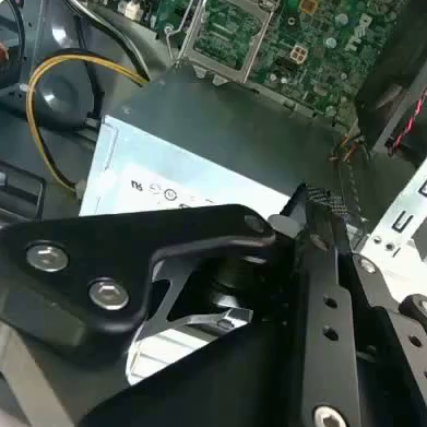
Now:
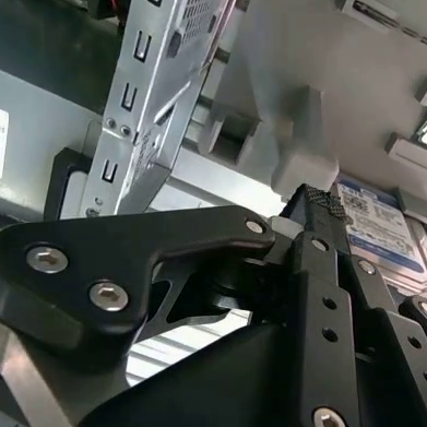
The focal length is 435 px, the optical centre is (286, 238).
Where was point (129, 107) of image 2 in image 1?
[402, 228]
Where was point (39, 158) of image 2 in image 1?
hidden
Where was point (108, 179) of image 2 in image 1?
hidden
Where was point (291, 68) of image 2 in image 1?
out of view
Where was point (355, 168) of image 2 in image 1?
out of view
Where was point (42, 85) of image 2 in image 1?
hidden
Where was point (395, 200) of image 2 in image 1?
out of view
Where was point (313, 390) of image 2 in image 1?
on the gripper
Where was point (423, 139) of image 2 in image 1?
out of view
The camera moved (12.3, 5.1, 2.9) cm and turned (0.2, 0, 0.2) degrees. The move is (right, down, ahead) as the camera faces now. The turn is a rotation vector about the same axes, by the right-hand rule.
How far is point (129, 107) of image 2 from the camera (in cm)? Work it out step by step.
In image 1: (402, 228)
Lens distortion: small
With the camera's turn undone = (402, 228) rotated by (-0.2, 0, -0.2) degrees = (402, 229)
Parallax in x = 402 − 129 = 273 px
Pixels from centre = 402 − 286 = 116 px
Depth = (focal length × move right − pixels from centre × move ahead) ÷ parallax = (435 × 12.3 − 116 × 2.9) ÷ 273 = (5350.5 − 336.4) ÷ 273 = 5014.1 ÷ 273 = 18.4 cm
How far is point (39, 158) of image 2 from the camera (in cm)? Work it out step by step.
In image 1: hidden, so can't triangulate
Estimated depth ≈ 21.1 cm
